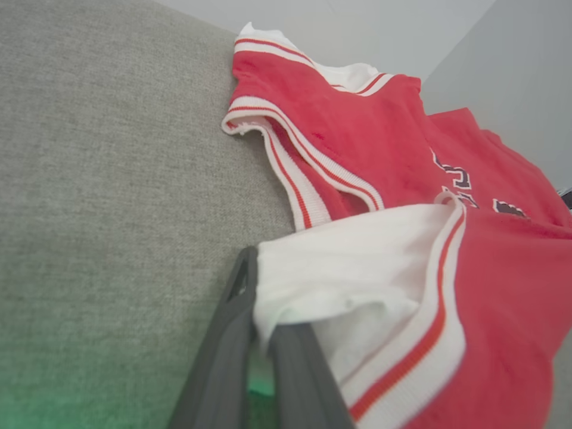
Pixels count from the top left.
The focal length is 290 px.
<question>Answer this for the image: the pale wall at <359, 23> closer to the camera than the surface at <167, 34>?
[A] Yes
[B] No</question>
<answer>[B] No</answer>
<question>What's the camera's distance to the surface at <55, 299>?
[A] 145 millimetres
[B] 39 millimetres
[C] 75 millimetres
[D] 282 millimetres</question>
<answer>[C] 75 millimetres</answer>
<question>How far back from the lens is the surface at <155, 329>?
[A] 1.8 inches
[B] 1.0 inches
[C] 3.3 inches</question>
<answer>[C] 3.3 inches</answer>
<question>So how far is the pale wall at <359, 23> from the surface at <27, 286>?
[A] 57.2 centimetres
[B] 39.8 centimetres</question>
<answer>[A] 57.2 centimetres</answer>
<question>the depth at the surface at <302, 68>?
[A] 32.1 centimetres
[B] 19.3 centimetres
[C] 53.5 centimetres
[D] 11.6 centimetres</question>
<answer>[B] 19.3 centimetres</answer>
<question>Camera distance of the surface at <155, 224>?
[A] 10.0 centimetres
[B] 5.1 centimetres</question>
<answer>[A] 10.0 centimetres</answer>
